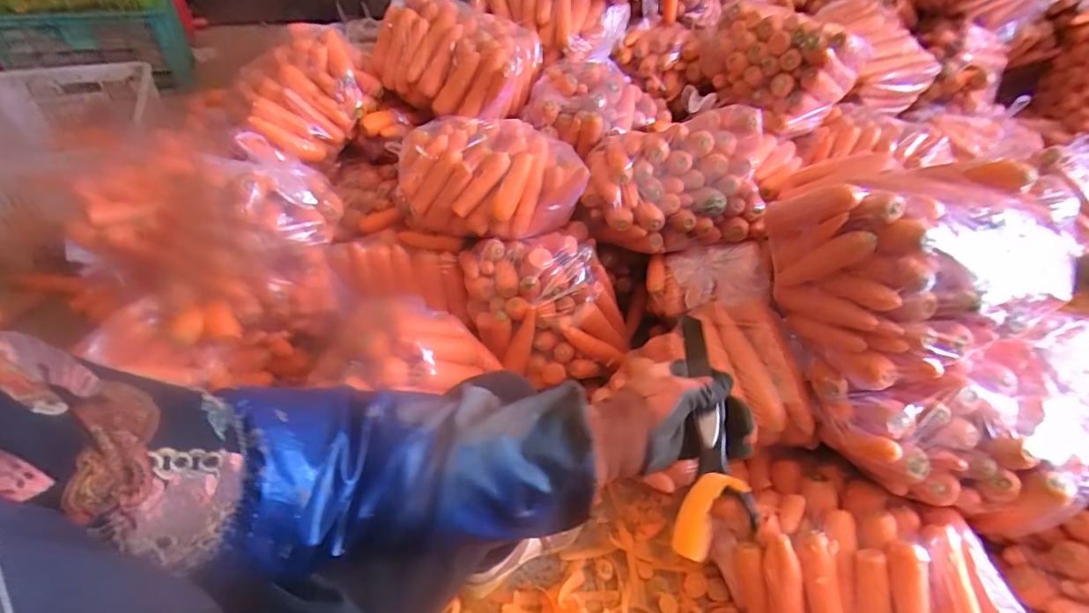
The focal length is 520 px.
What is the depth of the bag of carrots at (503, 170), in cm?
105.0
